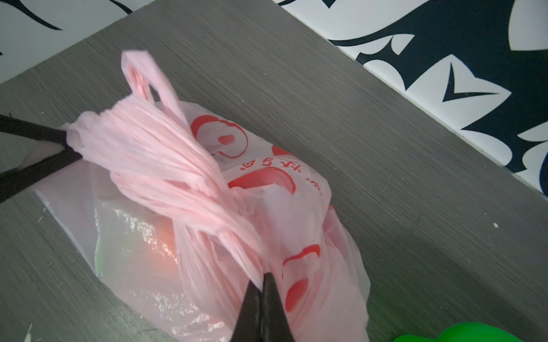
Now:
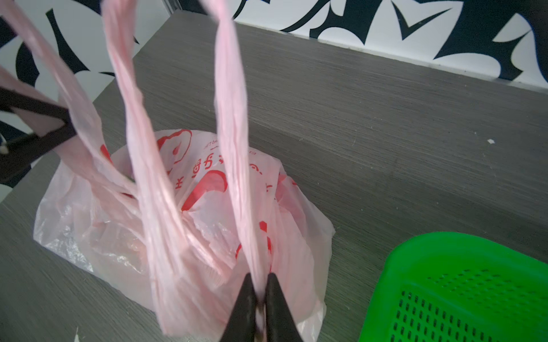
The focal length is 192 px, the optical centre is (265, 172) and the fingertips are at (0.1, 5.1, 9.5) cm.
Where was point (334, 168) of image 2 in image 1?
[362, 210]
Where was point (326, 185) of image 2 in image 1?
[352, 225]
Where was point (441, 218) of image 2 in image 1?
[447, 285]
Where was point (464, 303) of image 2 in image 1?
out of view
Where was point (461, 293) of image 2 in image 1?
out of view
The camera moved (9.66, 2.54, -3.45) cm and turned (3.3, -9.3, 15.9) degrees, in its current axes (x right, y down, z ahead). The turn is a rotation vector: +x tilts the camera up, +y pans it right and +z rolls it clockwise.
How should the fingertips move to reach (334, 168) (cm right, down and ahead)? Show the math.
In image 1: (362, 210)
Lens distortion: small
Without the rotation = (362, 210) rotated by (-3.3, 9.3, -15.9) degrees = (415, 190)
Shift in x = 415 - 334 = 81 px
Pixels from centre = 415 - 265 = 150 px
Depth = (focal length · move right - pixels from centre · move ahead) / shift = (192 · 9.66 - 150 · (-3.45)) / 81 = (1854.72 - (-517.5)) / 81 = 2372.22 / 81 = 29.3 cm
Right of the camera = (x - centre x) · depth / focal length = (334 - 265) · 29.3 / 192 = 10.5 cm
Down from the camera = (y - centre y) · depth / focal length = (168 - 172) · 29.3 / 192 = -0.6 cm
Offset = (right, down, depth) - fingertips = (10.5, -0.6, 29.3) - (0.1, 5.1, 9.5) = (10.4, -5.7, 19.8) cm
Between the fingers? no
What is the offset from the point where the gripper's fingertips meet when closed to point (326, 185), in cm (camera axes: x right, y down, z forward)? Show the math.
In image 1: (352, 225)
Lens distortion: small
Without the rotation = (352, 225) rotated by (-3.3, 9.3, -15.9) degrees = (409, 209)
Shift in x = 409 - 326 = 83 px
Pixels from centre = 409 - 265 = 144 px
Depth = (focal length · move right - pixels from centre · move ahead) / shift = (192 · 9.66 - 144 · (-3.45)) / 83 = (1854.72 - (-496.8)) / 83 = 2351.52 / 83 = 28.3 cm
Right of the camera = (x - centre x) · depth / focal length = (326 - 265) · 28.3 / 192 = 9.0 cm
Down from the camera = (y - centre y) · depth / focal length = (185 - 172) · 28.3 / 192 = 1.9 cm
Offset = (right, down, depth) - fingertips = (9.0, 1.9, 28.3) - (0.1, 5.1, 9.5) = (8.9, -3.2, 18.8) cm
Between the fingers? no
